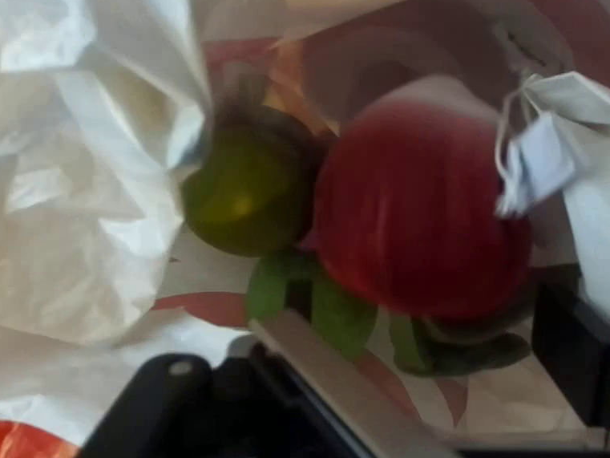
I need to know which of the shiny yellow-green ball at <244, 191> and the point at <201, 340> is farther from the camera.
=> the point at <201, 340>
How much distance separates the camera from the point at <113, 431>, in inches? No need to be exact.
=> 4 inches
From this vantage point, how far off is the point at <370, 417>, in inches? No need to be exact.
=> 4 inches
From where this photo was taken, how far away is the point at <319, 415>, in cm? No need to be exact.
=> 9 centimeters
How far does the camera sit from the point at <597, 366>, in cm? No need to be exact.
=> 13 centimeters
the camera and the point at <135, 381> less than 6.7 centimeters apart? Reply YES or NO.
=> NO
